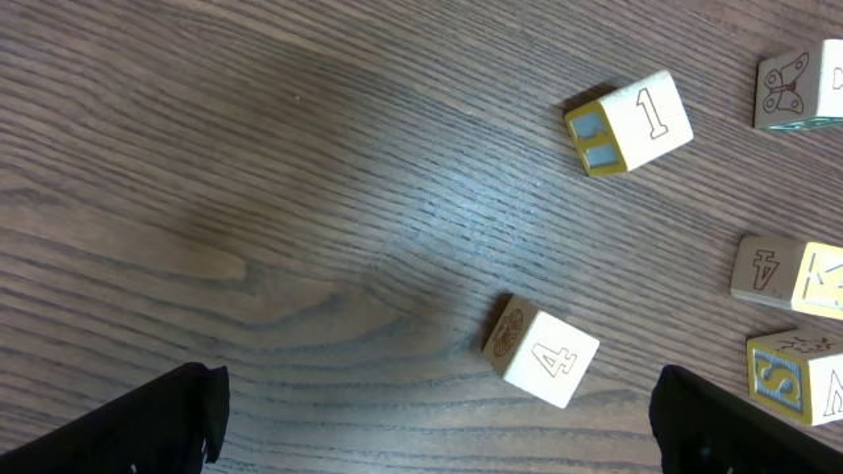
<question>How far is the pale block at (540, 350) from the end of the gripper fingers?
A. 0.082 meters
B. 0.123 meters</question>
<answer>A.</answer>
